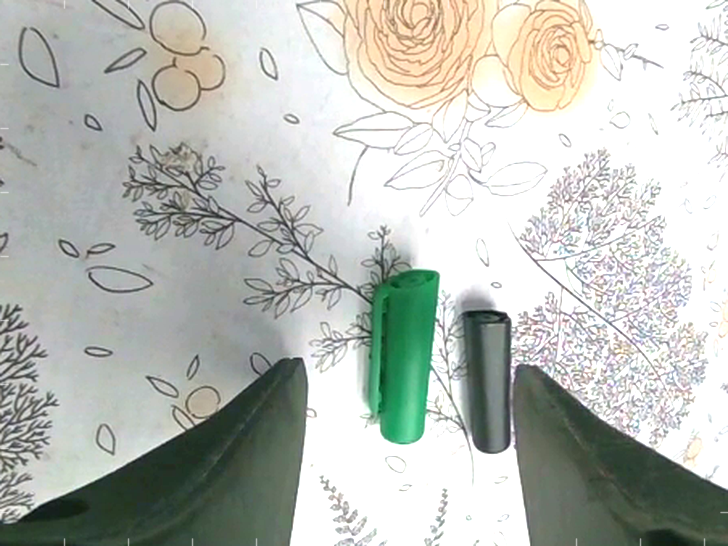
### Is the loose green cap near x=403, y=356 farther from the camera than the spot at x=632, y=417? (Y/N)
N

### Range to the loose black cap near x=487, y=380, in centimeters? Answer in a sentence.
The loose black cap near x=487, y=380 sits about 17.6 cm away.

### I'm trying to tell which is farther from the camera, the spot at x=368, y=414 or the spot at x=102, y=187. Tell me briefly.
The spot at x=368, y=414.

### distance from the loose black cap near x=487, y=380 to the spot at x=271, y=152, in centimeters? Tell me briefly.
~8.1 cm

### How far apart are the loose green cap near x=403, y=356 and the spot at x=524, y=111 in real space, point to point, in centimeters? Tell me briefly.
Somewhere around 6.7 cm.

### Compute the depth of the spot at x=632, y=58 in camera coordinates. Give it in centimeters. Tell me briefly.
Somewhere near 18.3 cm.

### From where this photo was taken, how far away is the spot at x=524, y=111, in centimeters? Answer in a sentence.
Its depth is about 16.8 cm.

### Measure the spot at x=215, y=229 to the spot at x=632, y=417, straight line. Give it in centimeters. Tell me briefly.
roughly 16.9 cm

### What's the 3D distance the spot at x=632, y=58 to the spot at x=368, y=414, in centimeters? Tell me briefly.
Roughly 11.8 cm.

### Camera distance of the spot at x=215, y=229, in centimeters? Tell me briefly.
Somewhere near 13.5 cm.

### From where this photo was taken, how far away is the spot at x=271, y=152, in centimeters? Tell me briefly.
13.7 cm, roughly.

